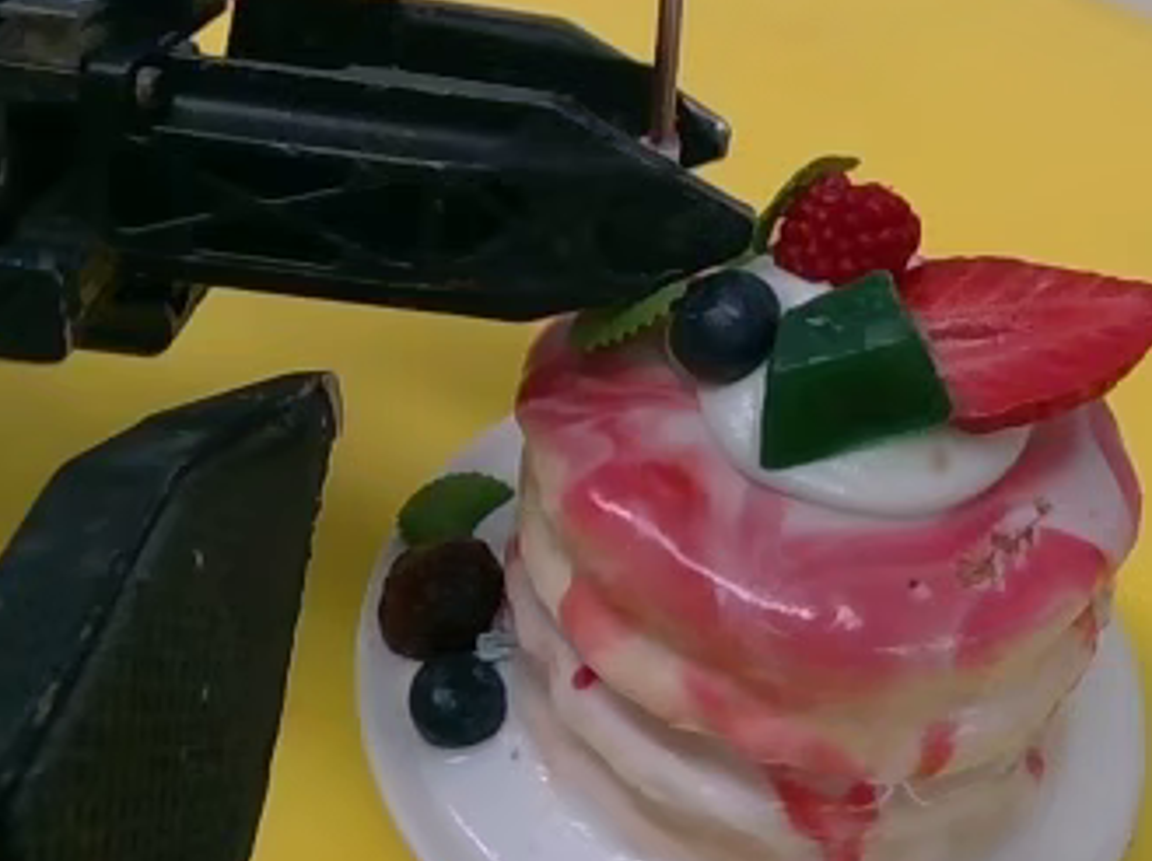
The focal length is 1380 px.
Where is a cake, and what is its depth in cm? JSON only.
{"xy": [824, 533], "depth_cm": 16.3}
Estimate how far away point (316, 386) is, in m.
0.099
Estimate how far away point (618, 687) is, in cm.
17.4
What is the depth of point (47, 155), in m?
0.157
